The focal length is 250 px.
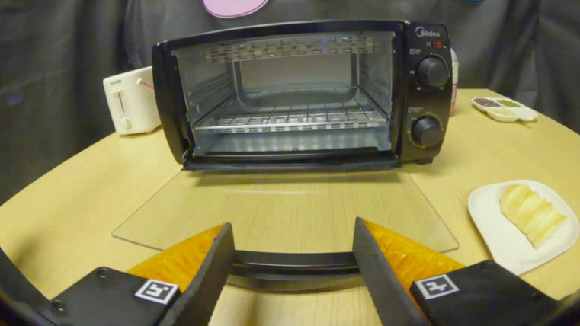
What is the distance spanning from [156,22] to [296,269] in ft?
3.374

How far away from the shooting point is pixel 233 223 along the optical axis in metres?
0.247

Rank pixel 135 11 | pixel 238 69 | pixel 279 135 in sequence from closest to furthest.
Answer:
1. pixel 279 135
2. pixel 238 69
3. pixel 135 11

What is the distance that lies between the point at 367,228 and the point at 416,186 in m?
0.172

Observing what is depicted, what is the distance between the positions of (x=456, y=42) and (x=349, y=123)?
2.072 feet

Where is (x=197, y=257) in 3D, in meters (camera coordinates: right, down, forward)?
(-0.045, 0.055, 0.109)

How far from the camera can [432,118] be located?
0.258m

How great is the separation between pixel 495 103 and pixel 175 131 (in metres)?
0.691

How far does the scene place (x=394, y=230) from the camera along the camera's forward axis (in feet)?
0.728

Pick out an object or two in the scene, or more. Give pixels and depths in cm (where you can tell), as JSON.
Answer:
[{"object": "small divided dish", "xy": [504, 108], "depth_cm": 41.4}, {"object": "glass door", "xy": [283, 209]}, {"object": "wooden table", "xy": [70, 196]}, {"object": "white plate", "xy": [489, 224], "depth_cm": 18.8}, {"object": "black toaster oven", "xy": [303, 90], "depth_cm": 47.7}, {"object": "white pop-up toaster", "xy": [131, 101], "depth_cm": 46.9}]

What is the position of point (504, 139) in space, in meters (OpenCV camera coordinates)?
(0.406, -0.032, 0.343)

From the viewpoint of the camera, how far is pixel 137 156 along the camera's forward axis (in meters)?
0.416

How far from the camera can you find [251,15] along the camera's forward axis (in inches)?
25.95

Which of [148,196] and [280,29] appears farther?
[148,196]

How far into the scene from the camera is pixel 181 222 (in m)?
0.251

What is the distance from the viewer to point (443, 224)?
216mm

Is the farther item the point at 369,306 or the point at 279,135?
the point at 279,135

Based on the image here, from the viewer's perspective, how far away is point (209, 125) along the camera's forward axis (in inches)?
12.96
